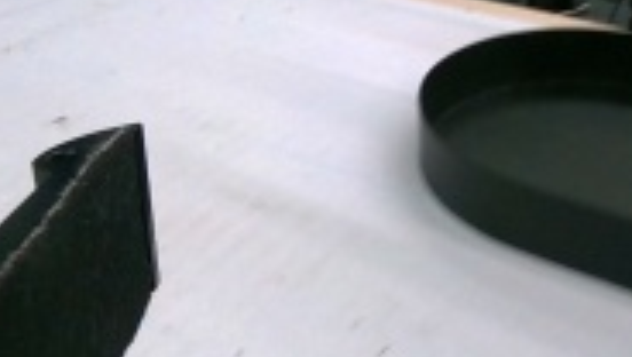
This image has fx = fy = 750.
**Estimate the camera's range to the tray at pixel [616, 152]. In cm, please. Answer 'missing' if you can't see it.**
31.8

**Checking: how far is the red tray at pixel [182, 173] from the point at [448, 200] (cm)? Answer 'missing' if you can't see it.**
missing

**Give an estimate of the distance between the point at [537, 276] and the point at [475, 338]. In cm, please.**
3.8

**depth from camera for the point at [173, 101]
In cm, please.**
39.1

